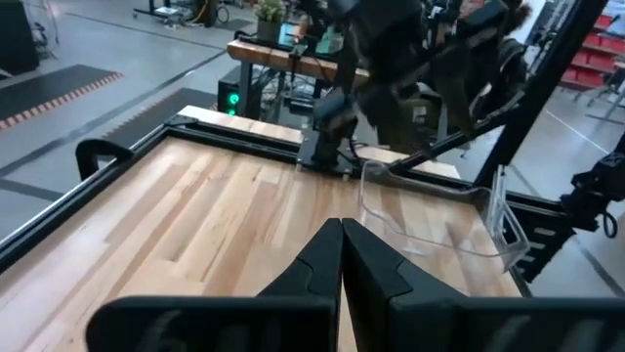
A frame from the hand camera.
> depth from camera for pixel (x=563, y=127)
Approximately 444.6 centimeters.
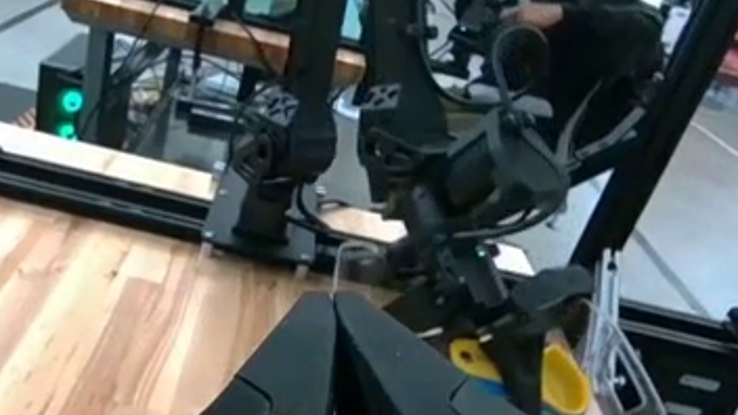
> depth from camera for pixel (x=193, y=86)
Approximately 285.4 centimeters.
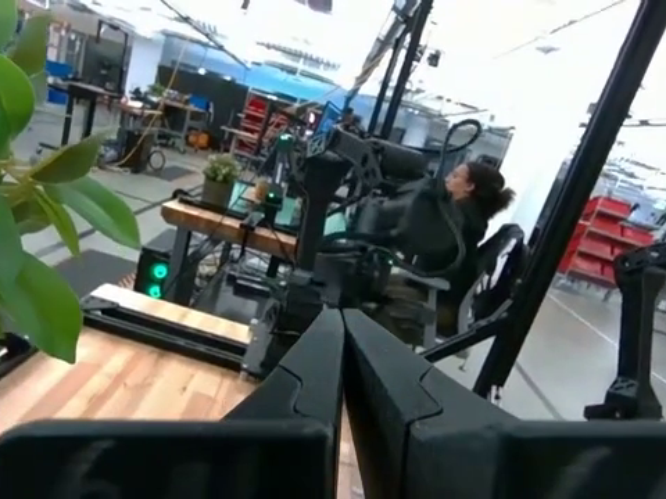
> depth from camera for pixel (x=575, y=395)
Approximately 327.8 centimeters.
